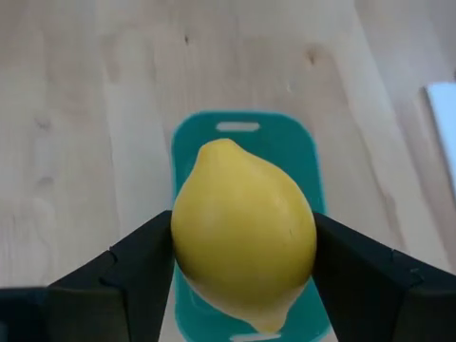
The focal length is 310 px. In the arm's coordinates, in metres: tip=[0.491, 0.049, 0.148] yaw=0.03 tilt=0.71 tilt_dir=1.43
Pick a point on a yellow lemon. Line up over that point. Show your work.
Yellow lemon: at (243, 228)
Going straight down, the gripper lands at: (243, 227)
Gap right in the picture ≈ -0.008 m
Gap up in the picture ≈ -0.007 m
Picture right, in the arm's axes = (cos(yaw), sin(yaw)) = (cos(0.03), sin(0.03)) = (1.000, 0.030)
Picture up, in the arm's axes = (-sin(yaw), cos(yaw)) = (-0.030, 1.000)
Move = gap right · picture right + gap up · picture up = -0.008 · (1.000, 0.030) + (-0.007) · (-0.030, 1.000) = (-0.008, -0.007) m
Target = tip + move = (0.491, 0.049) + (-0.008, -0.007) = (0.483, 0.042) m
Length of the move = √((-0.008)² + (-0.007)²) = 0.011 m
Lined up before the move (within 0.02 m)? 0.011 < 0.02, so yes
